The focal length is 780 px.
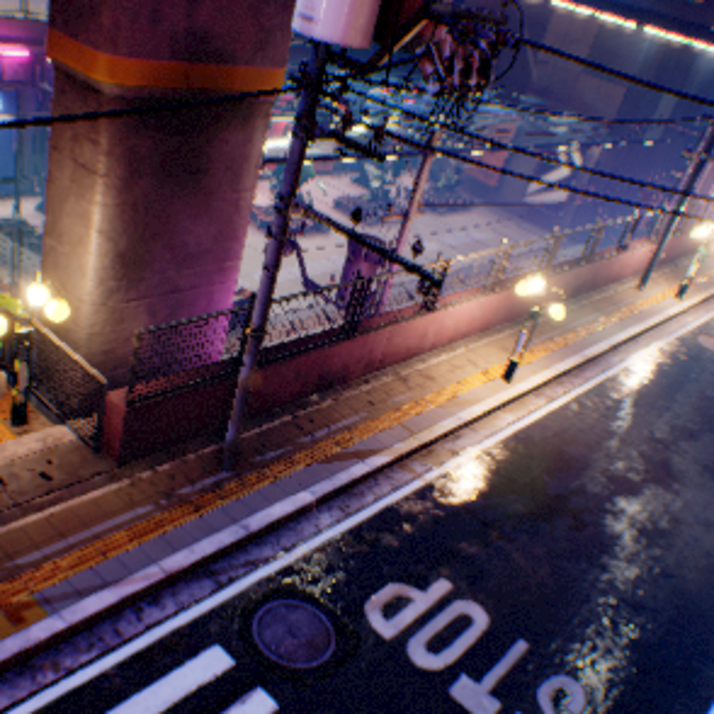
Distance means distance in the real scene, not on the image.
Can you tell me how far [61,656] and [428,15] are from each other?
743 cm

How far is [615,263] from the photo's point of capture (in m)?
23.4

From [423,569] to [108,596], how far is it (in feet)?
14.6

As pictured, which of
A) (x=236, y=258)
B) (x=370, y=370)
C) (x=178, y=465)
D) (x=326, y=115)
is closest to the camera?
(x=178, y=465)

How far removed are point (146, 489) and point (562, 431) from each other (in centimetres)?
869

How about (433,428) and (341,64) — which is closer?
(341,64)

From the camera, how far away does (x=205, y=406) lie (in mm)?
11547

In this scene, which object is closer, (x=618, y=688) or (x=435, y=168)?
(x=618, y=688)

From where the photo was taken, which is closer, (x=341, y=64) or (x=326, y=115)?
(x=341, y=64)

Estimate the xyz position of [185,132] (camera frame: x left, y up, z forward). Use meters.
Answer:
(2.43, 3.11, 10.95)

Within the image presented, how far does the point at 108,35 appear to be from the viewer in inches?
372

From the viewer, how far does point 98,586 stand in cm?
883

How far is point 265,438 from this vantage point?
12350 millimetres

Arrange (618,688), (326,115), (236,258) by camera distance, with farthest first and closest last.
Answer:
(326,115) → (236,258) → (618,688)

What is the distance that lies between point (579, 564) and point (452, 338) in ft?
21.1

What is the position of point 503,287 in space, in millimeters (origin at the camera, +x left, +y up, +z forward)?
(-3254, 1501, 17921)

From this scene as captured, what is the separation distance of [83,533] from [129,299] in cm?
374

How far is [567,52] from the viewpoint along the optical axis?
48.1 metres

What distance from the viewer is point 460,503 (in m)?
12.6

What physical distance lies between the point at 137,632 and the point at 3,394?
435 cm

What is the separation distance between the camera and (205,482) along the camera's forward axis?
433 inches

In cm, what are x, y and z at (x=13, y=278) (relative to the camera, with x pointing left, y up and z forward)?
(901, 201, 1990)

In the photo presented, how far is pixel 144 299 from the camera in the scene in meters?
11.9
